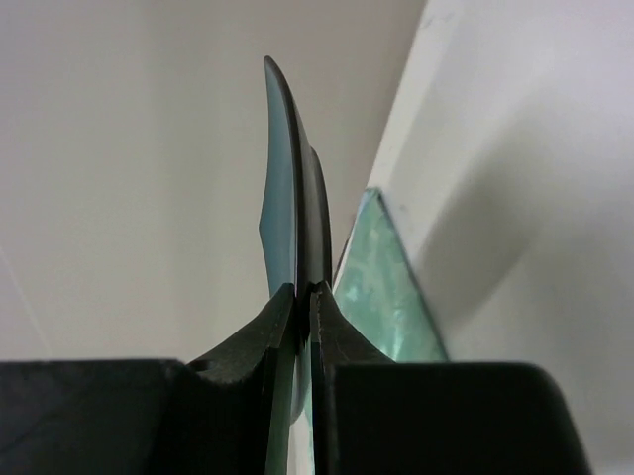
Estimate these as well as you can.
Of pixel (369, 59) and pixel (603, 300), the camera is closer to pixel (603, 300).
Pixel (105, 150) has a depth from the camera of 52 cm.
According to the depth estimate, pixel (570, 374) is 19 cm from the camera.
